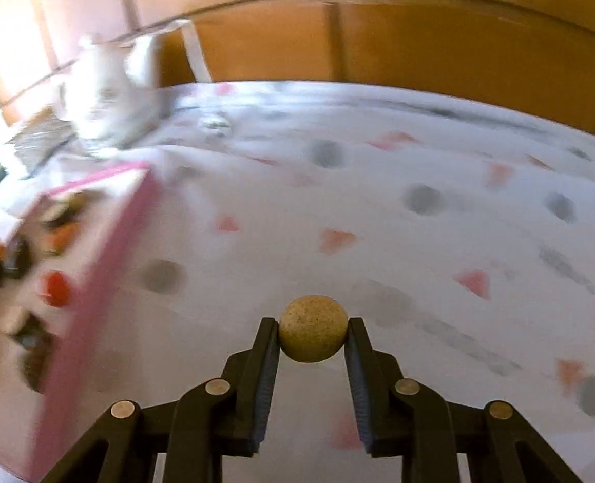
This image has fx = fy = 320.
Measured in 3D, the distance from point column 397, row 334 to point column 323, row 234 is 9.3 cm.
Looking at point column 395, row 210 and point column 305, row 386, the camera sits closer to point column 305, row 386.
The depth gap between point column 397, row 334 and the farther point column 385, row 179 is 9.3 cm.
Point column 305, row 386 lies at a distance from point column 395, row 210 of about 15.2 cm.
